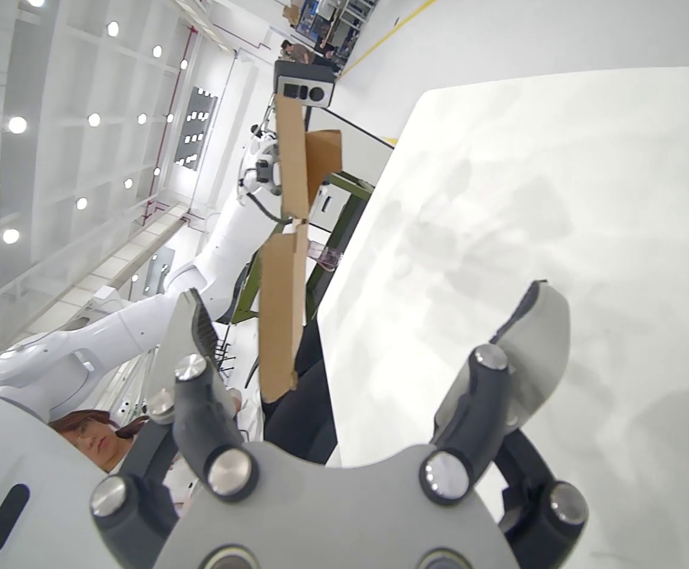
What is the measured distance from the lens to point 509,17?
129.3 cm

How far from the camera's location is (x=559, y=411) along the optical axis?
20.3 centimetres

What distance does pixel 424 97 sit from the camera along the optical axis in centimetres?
55.1

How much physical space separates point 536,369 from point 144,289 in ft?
22.20

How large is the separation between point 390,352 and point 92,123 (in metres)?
5.84

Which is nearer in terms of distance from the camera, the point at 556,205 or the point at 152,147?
the point at 556,205

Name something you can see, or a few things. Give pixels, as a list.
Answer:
- carton [283, 293]

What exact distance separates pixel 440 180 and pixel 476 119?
9.6cm

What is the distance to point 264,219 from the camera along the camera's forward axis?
0.44 metres

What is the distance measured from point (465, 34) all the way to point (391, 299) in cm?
211.7

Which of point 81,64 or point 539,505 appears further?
point 81,64

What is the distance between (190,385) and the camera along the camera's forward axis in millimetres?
79

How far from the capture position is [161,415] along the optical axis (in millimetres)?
79

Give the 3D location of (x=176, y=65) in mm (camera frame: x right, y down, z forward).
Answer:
(-3226, -4189, 5088)

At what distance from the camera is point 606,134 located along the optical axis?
0.21 metres

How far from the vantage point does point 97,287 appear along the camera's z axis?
15.560 ft

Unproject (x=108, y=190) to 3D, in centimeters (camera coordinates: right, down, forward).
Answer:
(-416.8, -165.2, 487.2)

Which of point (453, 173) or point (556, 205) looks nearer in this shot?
point (556, 205)
